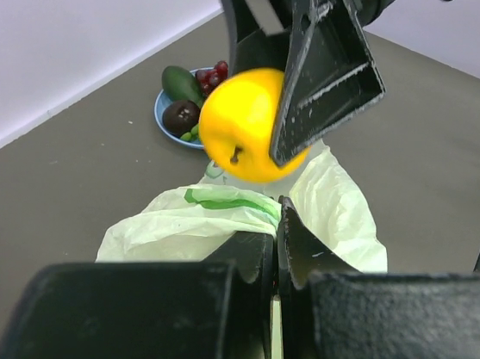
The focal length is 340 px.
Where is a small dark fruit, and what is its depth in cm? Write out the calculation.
Location: (181, 115)
Endpoints: (167, 131), (192, 102)
Size in pixels = √((192 - 167)² + (131 - 102)²) = 38 px
Physical size ≈ 6.2 cm
Distance = focal length · physical size / size in pixels = 340 · 6.2 / 38 = 55.5 cm
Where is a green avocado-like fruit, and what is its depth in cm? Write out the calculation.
Location: (182, 84)
Endpoints: (161, 80), (199, 89)
Size in pixels = √((199 - 161)² + (89 - 80)²) = 39 px
Physical size ≈ 6.8 cm
Distance = focal length · physical size / size in pixels = 340 · 6.8 / 39 = 59.3 cm
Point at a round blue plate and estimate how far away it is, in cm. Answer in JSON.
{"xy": [158, 109], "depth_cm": 58.6}
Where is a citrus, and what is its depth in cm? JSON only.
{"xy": [245, 123], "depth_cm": 19.8}
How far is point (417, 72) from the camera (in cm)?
72.5
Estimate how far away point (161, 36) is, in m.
0.74
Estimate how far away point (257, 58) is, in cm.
27.1
